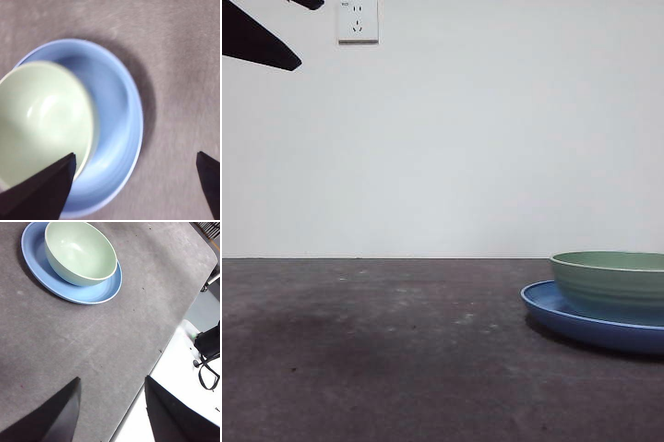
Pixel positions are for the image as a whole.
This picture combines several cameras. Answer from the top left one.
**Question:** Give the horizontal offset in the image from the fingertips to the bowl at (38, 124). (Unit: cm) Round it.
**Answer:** 13 to the left

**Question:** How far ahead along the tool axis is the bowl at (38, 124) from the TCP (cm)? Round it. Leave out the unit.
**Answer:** 15

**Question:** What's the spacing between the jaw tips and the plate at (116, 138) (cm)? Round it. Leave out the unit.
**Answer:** 12

